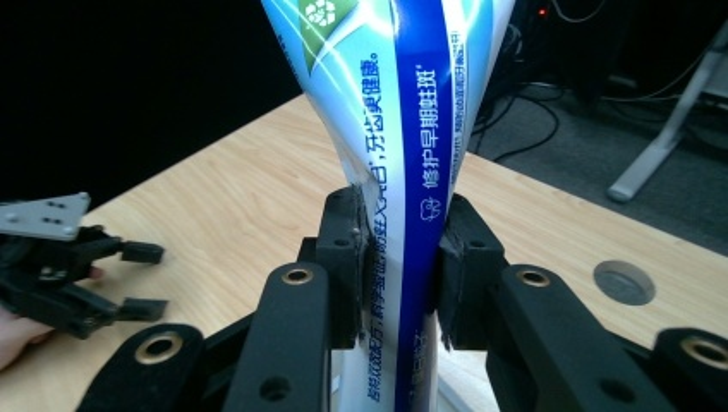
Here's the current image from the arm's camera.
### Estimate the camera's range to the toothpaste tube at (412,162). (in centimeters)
about 7.6 centimeters

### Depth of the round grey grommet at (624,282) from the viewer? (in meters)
about 0.345 meters

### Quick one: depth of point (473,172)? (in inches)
about 18.4 inches

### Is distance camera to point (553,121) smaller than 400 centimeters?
yes

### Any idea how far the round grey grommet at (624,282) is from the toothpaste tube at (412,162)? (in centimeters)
about 36.5 centimeters

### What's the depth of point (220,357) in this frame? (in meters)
about 0.065 meters

